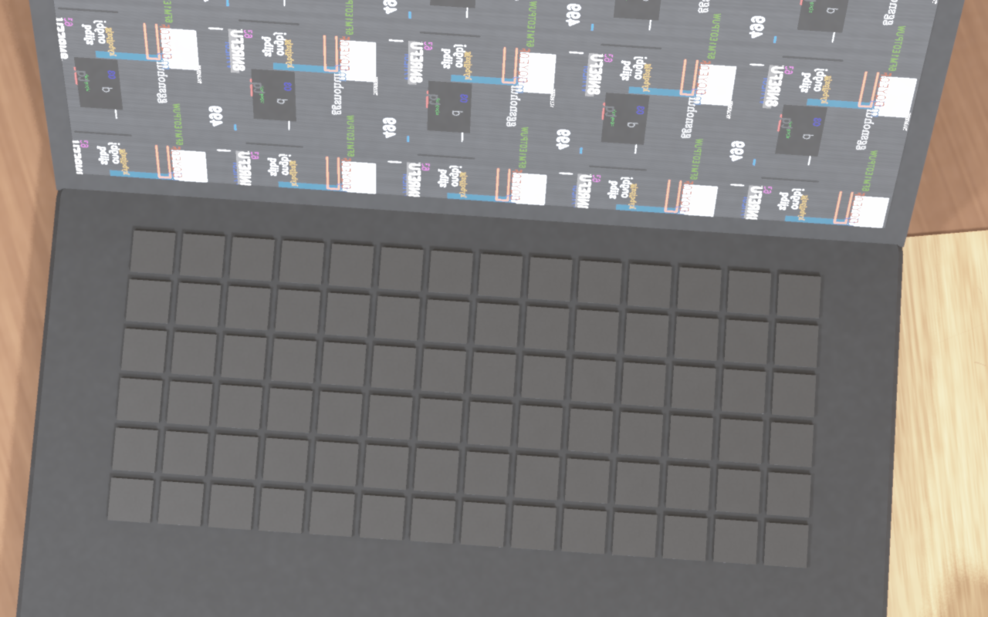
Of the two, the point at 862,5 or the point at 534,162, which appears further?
the point at 534,162

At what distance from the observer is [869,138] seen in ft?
3.094

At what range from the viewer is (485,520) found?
3.187ft

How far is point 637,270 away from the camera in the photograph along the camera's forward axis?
38.82 inches

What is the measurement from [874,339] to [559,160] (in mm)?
139

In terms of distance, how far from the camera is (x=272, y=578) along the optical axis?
96.9 centimetres

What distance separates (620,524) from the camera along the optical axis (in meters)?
0.971

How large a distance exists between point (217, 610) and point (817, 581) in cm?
22.5

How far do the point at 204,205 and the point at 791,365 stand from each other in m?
0.232

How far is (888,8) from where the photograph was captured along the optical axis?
2.927 feet

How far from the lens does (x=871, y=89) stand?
0.923 m

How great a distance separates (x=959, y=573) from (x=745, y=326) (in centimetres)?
12.4

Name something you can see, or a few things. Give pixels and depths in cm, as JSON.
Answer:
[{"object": "laptop", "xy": [475, 305], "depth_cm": 98.5}]

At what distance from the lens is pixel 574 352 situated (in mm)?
982

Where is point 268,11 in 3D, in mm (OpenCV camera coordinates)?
(-80, -105, 910)

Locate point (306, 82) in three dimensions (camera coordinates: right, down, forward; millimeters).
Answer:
(-68, -82, 938)
